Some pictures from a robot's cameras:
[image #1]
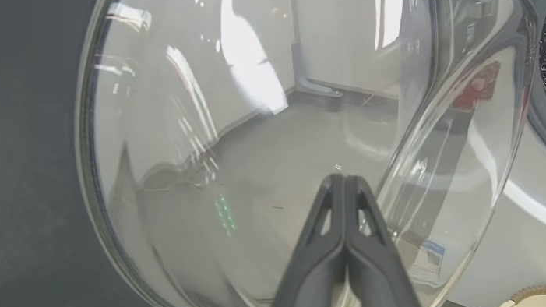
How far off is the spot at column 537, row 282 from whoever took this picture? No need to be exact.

0.46 metres

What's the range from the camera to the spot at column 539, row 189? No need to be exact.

0.42 metres

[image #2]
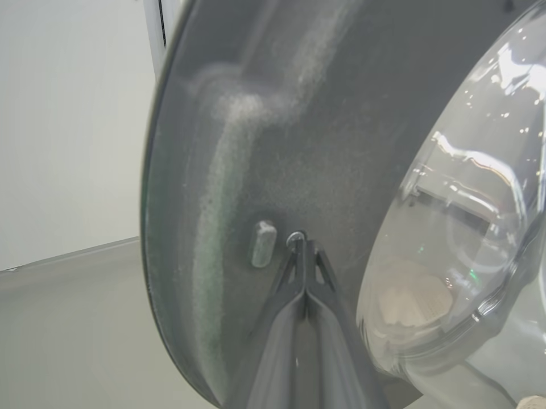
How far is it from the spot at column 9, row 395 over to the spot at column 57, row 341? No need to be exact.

0.10 metres

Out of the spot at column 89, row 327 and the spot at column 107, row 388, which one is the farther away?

The spot at column 89, row 327

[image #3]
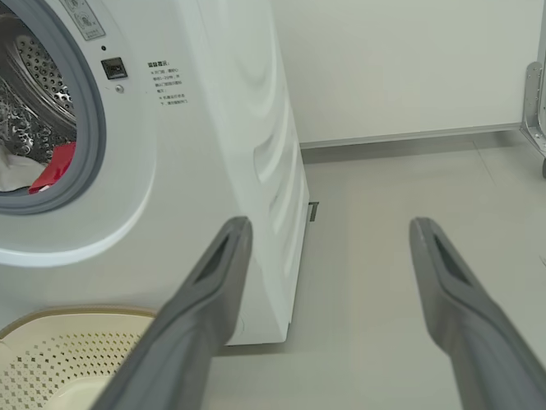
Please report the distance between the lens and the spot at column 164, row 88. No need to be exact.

0.44 metres

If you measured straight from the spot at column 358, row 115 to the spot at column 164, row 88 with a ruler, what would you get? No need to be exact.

0.69 metres

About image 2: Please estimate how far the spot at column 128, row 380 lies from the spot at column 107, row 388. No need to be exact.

0.03 metres

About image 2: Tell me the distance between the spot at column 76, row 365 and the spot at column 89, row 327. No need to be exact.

0.08 metres

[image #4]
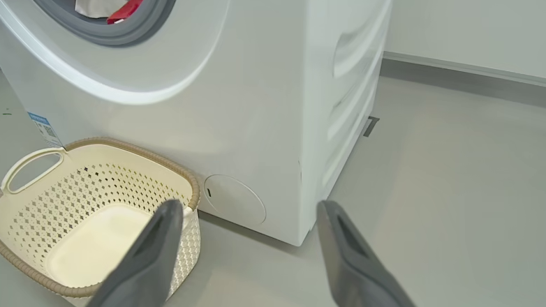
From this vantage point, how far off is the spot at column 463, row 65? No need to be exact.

0.88 metres

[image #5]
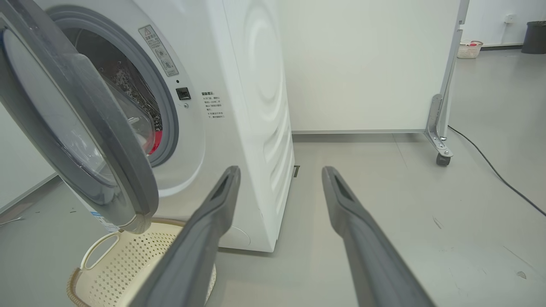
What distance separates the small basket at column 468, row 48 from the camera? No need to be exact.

2.21 metres

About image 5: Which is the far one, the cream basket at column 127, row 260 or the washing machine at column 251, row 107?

The cream basket

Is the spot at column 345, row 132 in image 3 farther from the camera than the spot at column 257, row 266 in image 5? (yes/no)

Yes

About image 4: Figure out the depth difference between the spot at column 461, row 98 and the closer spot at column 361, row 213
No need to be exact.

0.32 metres

